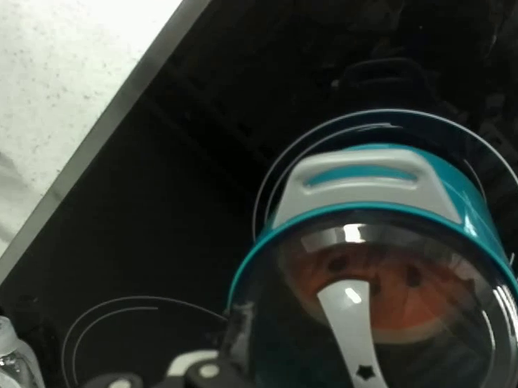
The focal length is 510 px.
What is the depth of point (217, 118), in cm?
25.4
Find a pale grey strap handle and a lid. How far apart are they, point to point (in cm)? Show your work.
Pale grey strap handle: at (418, 191), depth ≈ 16.6 cm
Lid: at (375, 328), depth ≈ 19.2 cm
Difference across the image ≈ 4.9 cm
Depth difference = 19.2 - 16.6 = 2.6 cm
Total distance = sqrt(difference across the image^2 + depth difference^2) = sqrt(4.9^2 + 2.6^2) = 5.5 cm
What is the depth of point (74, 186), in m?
0.293
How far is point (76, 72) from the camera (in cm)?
26.0
